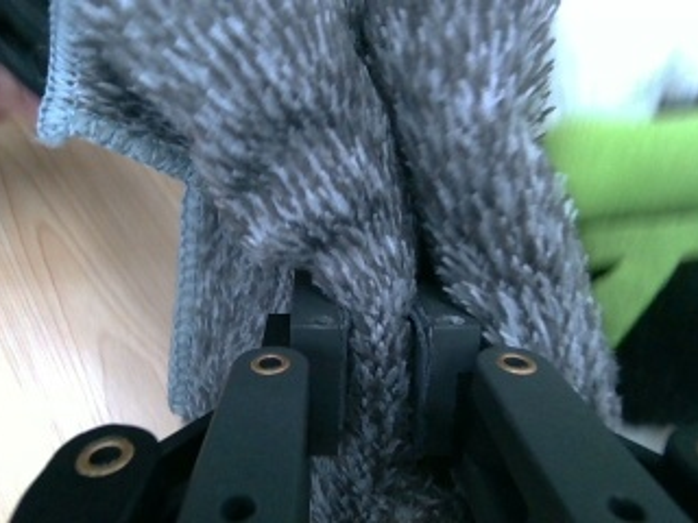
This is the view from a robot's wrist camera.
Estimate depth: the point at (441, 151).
Roughly 8.2cm.
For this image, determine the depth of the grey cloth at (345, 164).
It's roughly 8.1cm from the lens.
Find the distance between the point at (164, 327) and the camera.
The point at (164, 327) sits about 17.8cm away.
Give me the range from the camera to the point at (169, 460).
Maybe 6.1cm.
